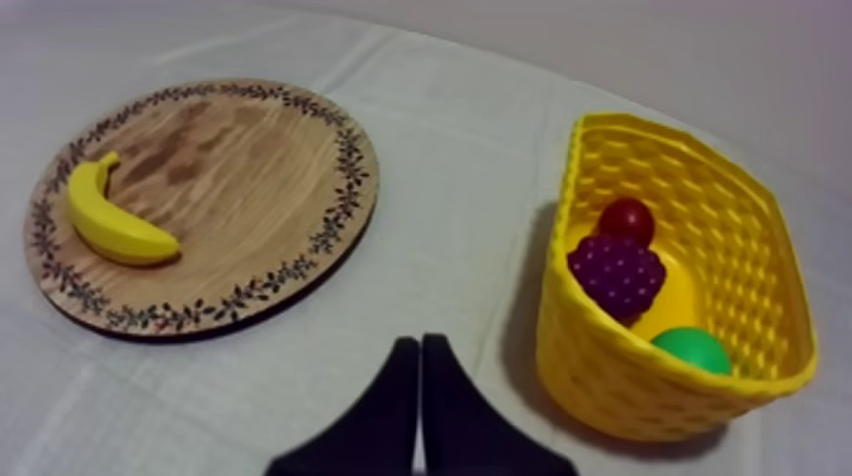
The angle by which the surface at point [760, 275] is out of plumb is 13 degrees.
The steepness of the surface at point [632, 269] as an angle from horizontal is 9 degrees.
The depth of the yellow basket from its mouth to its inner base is 10 centimeters.
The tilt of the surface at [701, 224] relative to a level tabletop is 80 degrees.
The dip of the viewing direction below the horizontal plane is 46 degrees.
